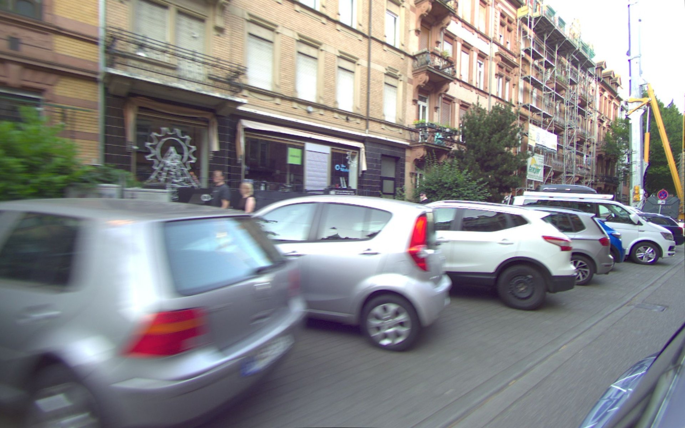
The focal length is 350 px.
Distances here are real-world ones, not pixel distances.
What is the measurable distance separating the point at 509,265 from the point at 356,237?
3.06 meters

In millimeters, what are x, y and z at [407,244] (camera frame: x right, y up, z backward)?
(741, -352, -3774)

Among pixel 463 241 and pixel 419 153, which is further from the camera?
pixel 419 153

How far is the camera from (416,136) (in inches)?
734

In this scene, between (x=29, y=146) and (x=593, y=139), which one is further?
(x=593, y=139)

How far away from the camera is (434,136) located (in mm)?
19566

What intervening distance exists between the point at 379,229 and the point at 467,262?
100 inches

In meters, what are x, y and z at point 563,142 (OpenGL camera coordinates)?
(21.04, 6.10, -33.09)

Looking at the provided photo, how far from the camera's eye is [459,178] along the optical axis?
1578cm

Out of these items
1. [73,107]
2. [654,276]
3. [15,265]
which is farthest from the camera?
[73,107]

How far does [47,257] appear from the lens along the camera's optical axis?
6.84 ft

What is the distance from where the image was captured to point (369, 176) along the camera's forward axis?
16.4 m

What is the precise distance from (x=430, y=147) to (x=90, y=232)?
18116 mm

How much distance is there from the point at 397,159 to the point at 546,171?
18.8 metres

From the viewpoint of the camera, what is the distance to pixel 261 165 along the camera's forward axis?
18.7m

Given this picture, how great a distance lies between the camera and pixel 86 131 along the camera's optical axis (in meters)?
9.51

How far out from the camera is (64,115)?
29.7 feet

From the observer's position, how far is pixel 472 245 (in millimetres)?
5678

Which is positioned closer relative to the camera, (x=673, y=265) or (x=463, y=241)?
(x=463, y=241)

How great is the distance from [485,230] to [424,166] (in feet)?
40.3

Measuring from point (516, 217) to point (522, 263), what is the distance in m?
0.72

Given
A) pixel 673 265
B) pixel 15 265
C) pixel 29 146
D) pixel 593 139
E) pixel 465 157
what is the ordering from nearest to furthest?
1. pixel 15 265
2. pixel 29 146
3. pixel 673 265
4. pixel 465 157
5. pixel 593 139

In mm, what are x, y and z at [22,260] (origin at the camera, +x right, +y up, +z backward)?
(-1986, -307, -2230)
